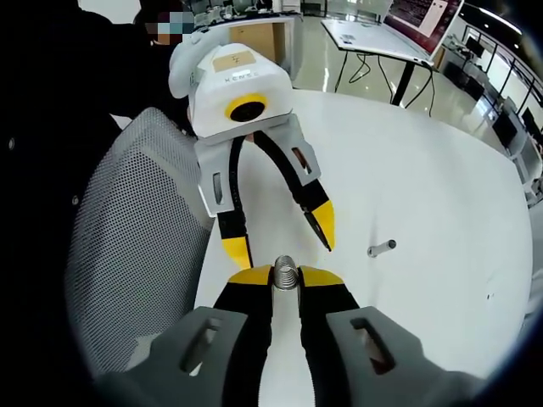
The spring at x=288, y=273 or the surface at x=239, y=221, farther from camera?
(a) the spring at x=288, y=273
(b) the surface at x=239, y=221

b

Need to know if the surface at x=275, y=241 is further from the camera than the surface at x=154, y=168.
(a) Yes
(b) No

a

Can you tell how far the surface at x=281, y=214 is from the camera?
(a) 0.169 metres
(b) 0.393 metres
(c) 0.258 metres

c

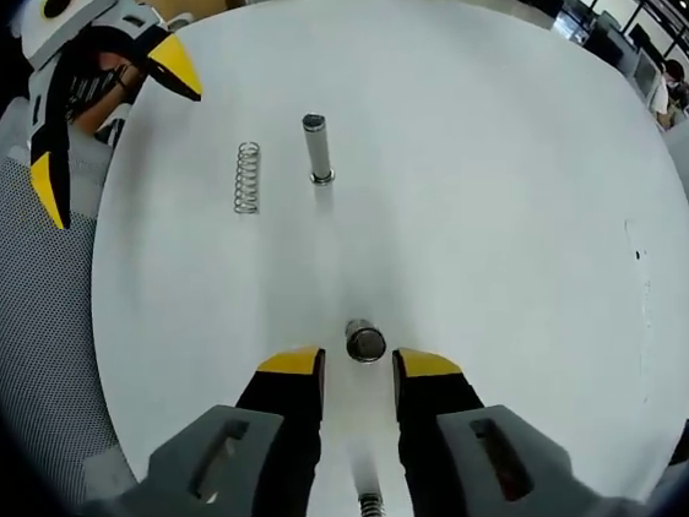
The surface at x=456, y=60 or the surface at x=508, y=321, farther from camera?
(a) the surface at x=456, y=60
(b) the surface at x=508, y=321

a

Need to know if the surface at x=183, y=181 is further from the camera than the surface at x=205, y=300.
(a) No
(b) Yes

b

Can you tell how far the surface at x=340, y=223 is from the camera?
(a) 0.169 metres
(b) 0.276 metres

a

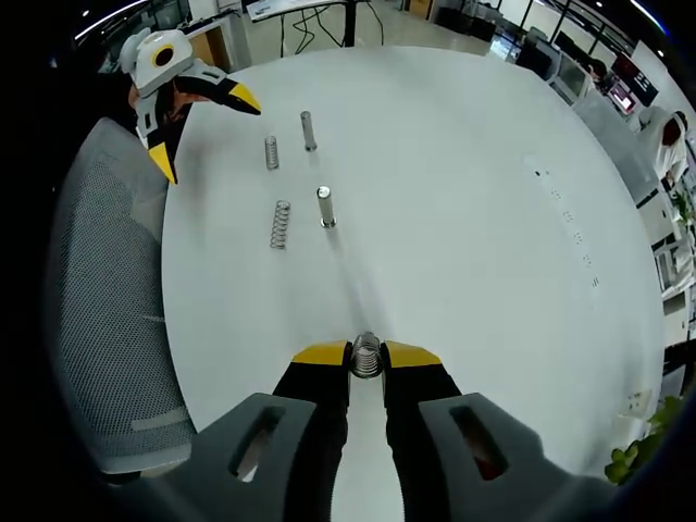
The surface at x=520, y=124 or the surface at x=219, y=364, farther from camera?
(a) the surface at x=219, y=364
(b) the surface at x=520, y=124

b

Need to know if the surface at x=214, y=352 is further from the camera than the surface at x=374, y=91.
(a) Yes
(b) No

b

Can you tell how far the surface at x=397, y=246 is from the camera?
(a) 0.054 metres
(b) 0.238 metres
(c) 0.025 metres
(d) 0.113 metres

b

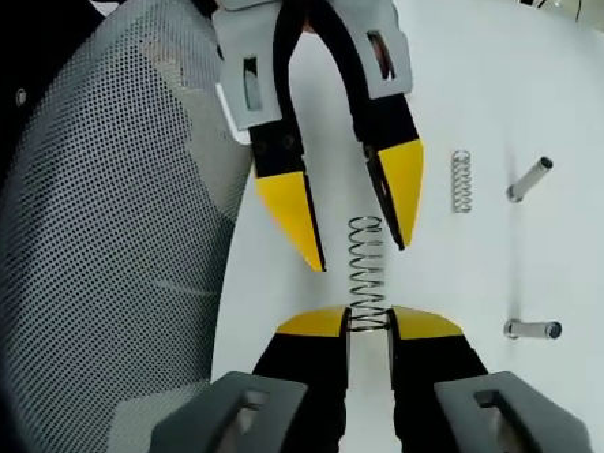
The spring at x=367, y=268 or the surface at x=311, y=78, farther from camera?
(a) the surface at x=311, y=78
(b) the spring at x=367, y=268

a

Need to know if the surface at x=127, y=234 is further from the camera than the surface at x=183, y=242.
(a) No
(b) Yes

a

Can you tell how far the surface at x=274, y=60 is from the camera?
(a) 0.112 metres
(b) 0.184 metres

a

